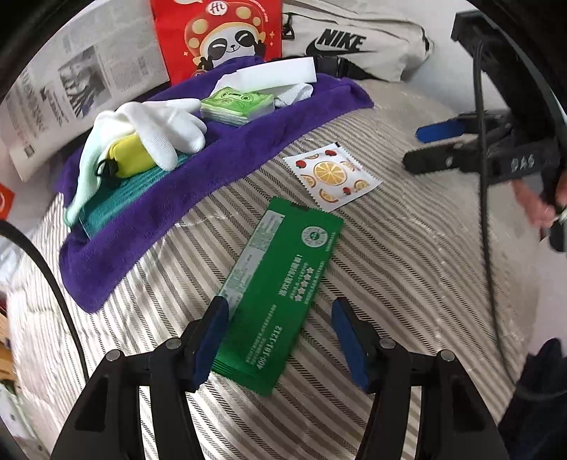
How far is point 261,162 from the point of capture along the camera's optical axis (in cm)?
17.7

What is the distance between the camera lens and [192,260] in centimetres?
14.0

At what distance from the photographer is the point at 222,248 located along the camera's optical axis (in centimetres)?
14.4

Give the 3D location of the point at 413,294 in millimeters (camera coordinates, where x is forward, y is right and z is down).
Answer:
(123, 88, 32)

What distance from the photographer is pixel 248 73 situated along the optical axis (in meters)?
0.171

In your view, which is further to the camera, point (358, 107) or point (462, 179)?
point (358, 107)

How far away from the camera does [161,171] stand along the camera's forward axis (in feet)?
0.482

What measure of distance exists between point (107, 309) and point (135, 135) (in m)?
0.133

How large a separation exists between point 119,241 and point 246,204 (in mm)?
98

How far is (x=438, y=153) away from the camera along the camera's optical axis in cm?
10.8

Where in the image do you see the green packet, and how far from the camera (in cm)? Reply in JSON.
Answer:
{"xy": [280, 294], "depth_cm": 12.6}

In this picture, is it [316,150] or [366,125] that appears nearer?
[316,150]

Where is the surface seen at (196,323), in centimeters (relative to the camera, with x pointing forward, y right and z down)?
(8.6, -3.7, 3.4)

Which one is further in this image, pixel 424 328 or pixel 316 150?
pixel 316 150

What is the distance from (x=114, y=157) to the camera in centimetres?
11.6

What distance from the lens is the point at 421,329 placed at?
0.111 m

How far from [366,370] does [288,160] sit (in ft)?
0.550

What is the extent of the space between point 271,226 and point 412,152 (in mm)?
117
